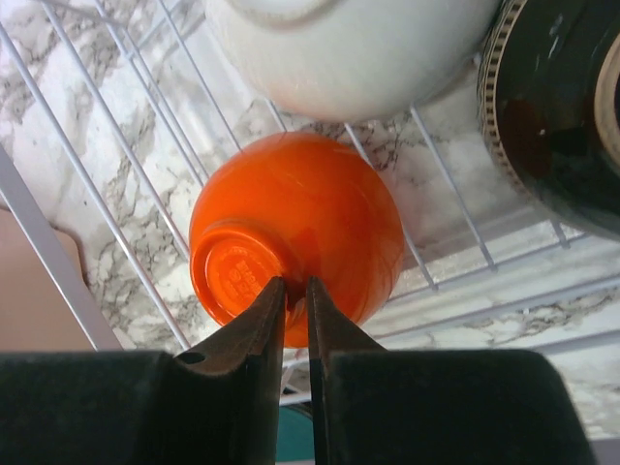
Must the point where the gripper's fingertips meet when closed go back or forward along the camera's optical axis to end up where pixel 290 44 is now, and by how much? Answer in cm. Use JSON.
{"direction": "back", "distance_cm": 3.3}

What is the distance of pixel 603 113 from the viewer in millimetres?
91

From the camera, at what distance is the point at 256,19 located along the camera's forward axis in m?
0.114

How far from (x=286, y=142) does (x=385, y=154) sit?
0.204ft

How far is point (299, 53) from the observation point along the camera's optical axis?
4.68 inches

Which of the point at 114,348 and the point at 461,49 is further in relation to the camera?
the point at 114,348

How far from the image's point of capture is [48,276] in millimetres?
314

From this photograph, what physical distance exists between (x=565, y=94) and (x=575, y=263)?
0.113 m

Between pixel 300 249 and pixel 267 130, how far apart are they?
0.108m

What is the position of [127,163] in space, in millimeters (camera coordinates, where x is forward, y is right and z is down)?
(286, -140, -54)

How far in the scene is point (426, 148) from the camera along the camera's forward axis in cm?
19.1

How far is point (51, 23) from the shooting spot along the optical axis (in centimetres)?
27.4

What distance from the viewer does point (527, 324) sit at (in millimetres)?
197

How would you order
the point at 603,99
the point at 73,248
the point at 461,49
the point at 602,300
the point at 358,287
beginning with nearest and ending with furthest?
the point at 603,99, the point at 461,49, the point at 358,287, the point at 602,300, the point at 73,248

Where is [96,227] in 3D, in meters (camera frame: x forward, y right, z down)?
(0.327, -0.187, -0.006)

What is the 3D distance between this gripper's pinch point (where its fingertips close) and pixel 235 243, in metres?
0.029

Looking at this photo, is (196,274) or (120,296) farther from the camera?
(120,296)

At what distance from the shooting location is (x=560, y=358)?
196 mm

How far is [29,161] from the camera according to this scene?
0.339 meters

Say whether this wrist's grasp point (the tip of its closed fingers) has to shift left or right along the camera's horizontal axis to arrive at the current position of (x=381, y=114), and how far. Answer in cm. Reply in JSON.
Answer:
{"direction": "right", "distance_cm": 3.2}

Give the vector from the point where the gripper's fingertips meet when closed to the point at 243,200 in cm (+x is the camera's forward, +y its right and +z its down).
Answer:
(0.4, -2.2, -3.4)

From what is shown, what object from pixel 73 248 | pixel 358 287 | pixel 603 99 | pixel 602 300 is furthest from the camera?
pixel 73 248

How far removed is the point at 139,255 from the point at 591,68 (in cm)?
31.2

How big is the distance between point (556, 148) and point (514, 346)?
0.452 ft

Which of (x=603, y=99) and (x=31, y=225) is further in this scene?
(x=31, y=225)

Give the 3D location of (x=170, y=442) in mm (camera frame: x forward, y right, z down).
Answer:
(38, -14, 21)

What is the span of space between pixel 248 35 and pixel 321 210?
0.065 metres
